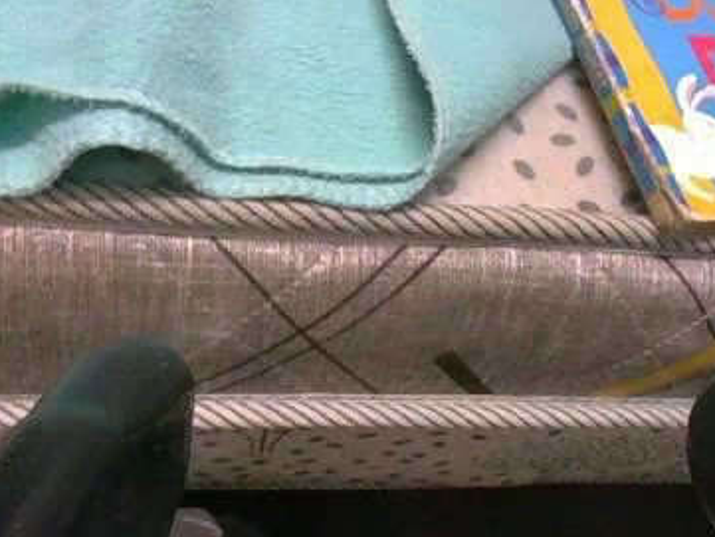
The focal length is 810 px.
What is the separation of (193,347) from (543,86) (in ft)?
0.49

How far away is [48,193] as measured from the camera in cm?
21.2

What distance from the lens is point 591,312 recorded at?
0.26 metres

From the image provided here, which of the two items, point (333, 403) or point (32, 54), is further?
point (333, 403)

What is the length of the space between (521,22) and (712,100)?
0.07 metres

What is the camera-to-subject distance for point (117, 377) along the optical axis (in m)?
0.09

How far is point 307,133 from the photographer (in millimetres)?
234

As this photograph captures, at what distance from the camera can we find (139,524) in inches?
3.16

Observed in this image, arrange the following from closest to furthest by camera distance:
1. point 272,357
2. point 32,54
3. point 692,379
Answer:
point 32,54 → point 272,357 → point 692,379

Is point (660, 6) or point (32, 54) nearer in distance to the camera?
point (32, 54)

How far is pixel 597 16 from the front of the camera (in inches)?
11.17

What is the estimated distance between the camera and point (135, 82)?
22.3 cm

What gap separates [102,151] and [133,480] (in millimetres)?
153

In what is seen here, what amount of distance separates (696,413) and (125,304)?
6.70 inches

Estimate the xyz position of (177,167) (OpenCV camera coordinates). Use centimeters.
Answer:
(-4.6, -2.6, 21.2)

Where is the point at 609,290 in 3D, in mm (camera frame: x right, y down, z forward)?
(82, 7, 256)

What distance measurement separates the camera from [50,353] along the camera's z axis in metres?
0.24

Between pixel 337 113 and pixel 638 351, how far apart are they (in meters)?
0.13

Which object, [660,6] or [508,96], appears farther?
[660,6]

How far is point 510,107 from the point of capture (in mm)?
263

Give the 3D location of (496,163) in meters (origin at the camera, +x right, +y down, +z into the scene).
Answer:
(0.045, -0.033, 0.260)

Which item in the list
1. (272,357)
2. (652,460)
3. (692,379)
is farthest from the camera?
(652,460)

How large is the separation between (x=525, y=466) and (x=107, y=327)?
0.20 meters
